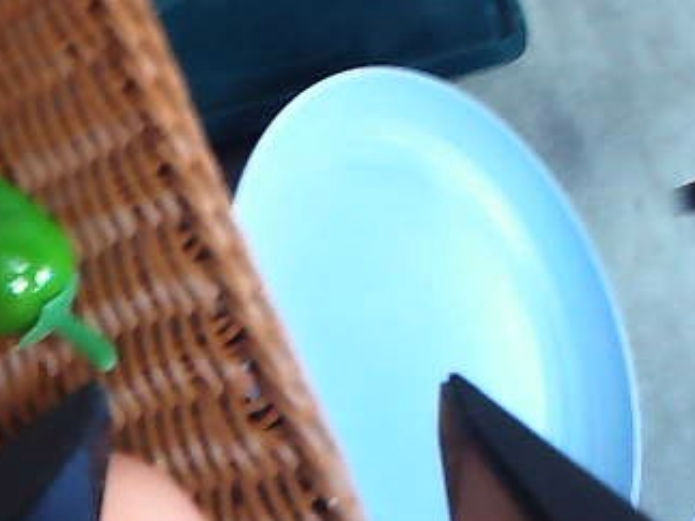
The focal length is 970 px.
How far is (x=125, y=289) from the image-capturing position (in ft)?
0.80

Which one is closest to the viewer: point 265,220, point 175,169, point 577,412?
point 175,169

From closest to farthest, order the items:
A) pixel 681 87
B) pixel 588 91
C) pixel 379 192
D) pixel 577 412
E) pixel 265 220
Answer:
pixel 265 220, pixel 379 192, pixel 577 412, pixel 588 91, pixel 681 87

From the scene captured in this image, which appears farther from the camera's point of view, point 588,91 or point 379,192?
point 588,91

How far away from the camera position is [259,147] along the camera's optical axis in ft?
1.03

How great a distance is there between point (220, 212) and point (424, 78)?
160mm

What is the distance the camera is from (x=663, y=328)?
1.577ft

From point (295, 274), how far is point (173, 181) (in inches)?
3.92

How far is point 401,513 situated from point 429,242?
10.4 cm

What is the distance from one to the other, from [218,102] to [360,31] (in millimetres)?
89

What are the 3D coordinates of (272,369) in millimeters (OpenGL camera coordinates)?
(-18, -26, -239)

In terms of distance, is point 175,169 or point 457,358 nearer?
point 175,169

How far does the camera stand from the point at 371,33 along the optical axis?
1.294ft

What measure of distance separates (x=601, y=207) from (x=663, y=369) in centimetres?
7.9

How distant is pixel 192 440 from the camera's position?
246 mm

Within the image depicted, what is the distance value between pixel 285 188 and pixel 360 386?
72mm

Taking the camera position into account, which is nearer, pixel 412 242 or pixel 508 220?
pixel 412 242

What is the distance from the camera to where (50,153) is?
0.799 ft

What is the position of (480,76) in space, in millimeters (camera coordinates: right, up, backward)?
(60, 83, -440)

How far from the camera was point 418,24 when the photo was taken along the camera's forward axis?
0.42m

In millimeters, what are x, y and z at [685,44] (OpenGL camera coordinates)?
(203, 131, -594)

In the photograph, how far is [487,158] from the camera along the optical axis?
1.326 ft

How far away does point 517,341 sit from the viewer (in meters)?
0.40
